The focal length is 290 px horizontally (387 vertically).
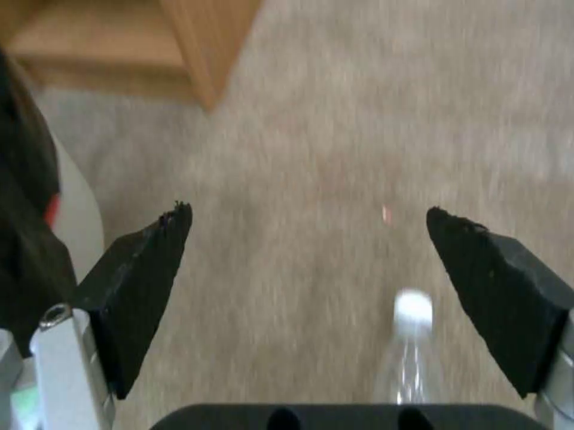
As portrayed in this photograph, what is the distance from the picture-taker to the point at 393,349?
0.273 metres

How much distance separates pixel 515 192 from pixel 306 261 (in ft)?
0.801

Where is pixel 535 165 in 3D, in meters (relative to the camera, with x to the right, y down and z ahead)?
(0.289, -0.043, 0.336)

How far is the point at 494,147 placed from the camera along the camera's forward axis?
355 mm

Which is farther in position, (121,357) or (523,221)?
(523,221)

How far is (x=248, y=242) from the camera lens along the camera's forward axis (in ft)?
1.160

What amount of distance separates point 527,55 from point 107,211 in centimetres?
61.9

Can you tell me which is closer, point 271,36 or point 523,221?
point 523,221

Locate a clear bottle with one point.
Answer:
(406, 352)

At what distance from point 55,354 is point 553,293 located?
0.119m

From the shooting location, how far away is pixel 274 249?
0.344 metres

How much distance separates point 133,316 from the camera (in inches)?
3.20

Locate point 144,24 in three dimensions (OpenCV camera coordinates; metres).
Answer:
(-0.234, -0.234, 0.472)

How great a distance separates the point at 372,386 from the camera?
267mm

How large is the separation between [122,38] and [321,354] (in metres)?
0.474

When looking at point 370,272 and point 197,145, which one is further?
point 197,145

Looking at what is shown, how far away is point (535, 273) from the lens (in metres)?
0.080

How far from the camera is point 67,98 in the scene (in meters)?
0.544
